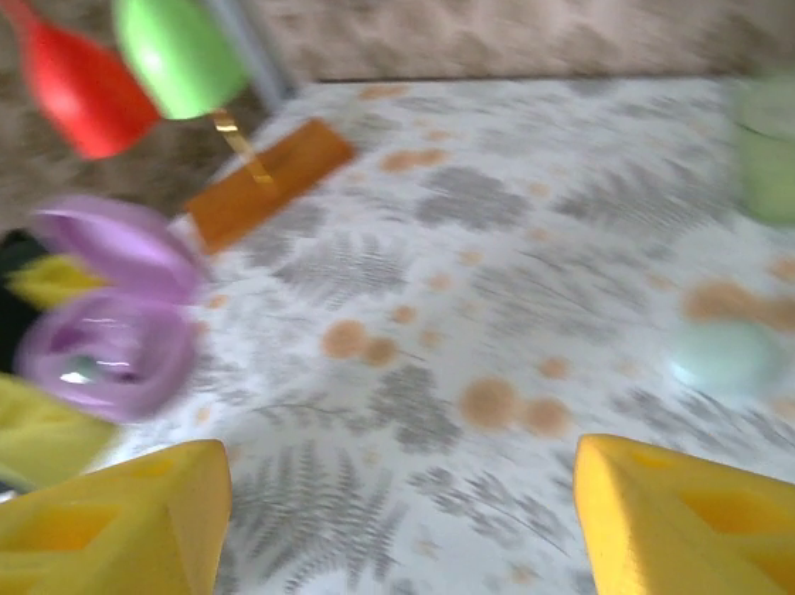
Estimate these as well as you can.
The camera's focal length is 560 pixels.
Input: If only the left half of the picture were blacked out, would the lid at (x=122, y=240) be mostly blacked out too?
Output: Yes
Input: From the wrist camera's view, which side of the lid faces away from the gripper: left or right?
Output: Left
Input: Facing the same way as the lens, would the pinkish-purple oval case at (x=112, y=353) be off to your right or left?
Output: Left
